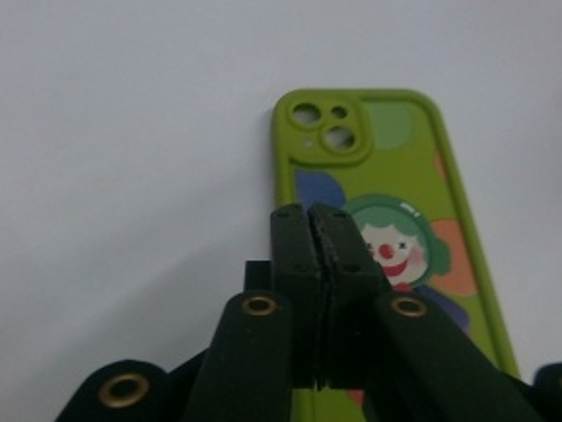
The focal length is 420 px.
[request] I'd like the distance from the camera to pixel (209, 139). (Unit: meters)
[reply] Looks like 0.189 meters.
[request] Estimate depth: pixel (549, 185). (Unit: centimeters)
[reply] I'd estimate 19.0 centimeters.
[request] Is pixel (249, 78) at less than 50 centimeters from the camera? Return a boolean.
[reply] True
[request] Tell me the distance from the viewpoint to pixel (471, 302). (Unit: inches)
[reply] 5.9 inches.
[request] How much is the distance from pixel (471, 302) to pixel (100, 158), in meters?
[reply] 0.159 meters or so.
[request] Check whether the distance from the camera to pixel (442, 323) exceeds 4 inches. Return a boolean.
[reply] False
